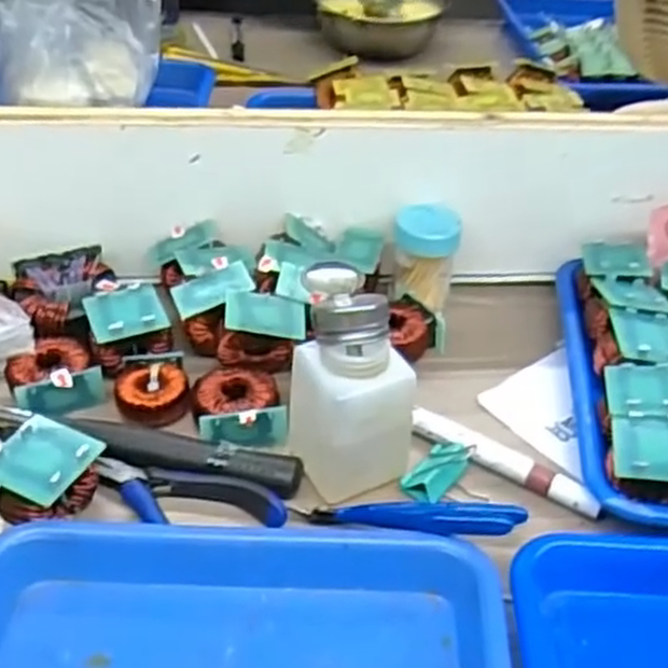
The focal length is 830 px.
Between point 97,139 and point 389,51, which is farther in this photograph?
point 389,51

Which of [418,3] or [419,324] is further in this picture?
[418,3]

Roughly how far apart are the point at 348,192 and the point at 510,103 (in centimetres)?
27.7

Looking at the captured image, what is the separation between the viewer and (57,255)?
22.51 inches

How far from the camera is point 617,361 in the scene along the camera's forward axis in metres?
0.514

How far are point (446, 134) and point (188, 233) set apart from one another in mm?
192

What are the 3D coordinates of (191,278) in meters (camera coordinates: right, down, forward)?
(-0.093, -0.036, 0.541)

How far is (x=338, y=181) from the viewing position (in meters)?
0.586

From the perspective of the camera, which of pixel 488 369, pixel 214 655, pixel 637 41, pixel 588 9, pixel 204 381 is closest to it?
pixel 214 655

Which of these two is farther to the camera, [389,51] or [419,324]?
[389,51]

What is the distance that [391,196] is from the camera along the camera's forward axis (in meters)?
0.599

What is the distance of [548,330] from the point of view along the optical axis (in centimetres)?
59.8

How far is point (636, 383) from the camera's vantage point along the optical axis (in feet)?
1.594

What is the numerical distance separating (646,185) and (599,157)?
0.047m

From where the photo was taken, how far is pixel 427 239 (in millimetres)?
562

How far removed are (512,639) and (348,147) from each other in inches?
13.37

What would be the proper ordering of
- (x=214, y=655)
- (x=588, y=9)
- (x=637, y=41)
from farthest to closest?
(x=588, y=9), (x=637, y=41), (x=214, y=655)

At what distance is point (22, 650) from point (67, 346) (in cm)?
19.8

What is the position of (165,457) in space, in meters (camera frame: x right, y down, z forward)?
(-0.094, 0.069, 0.461)

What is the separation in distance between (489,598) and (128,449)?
0.693 feet

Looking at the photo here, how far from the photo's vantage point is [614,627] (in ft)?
1.320

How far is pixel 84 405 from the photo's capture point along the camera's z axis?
507 millimetres

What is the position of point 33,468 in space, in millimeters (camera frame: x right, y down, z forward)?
(-150, 67, 417)
